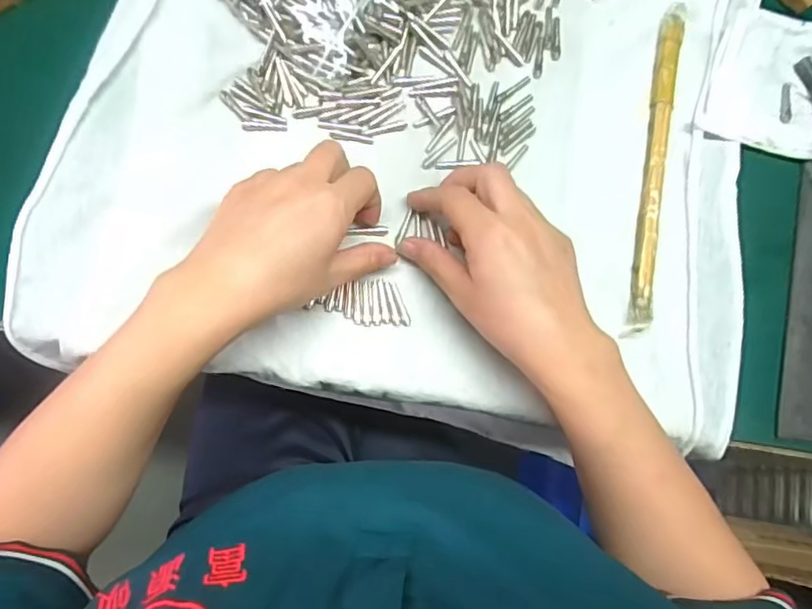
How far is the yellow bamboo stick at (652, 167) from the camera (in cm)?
37.6
